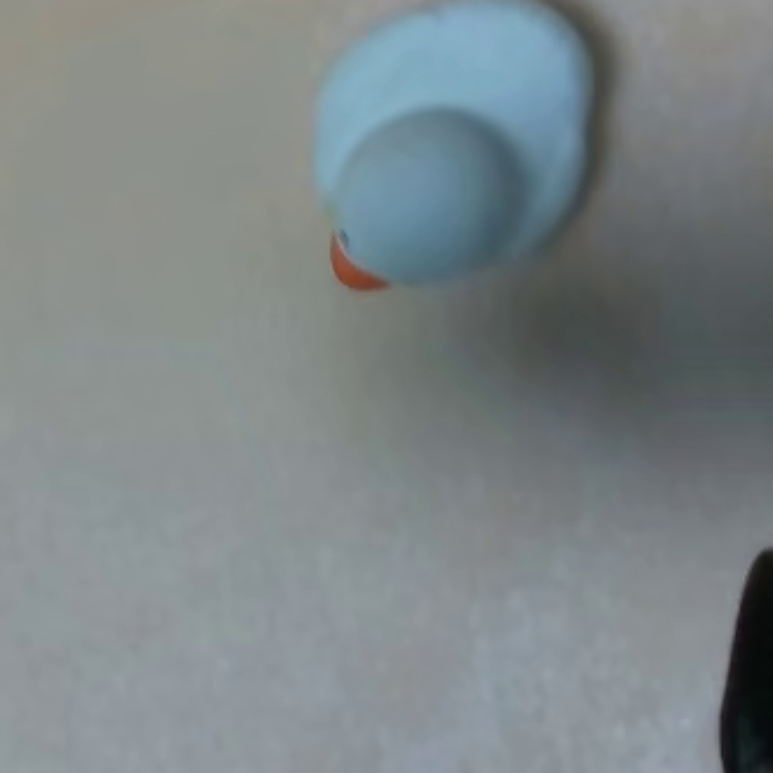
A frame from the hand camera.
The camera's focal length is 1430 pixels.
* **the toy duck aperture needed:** 5cm
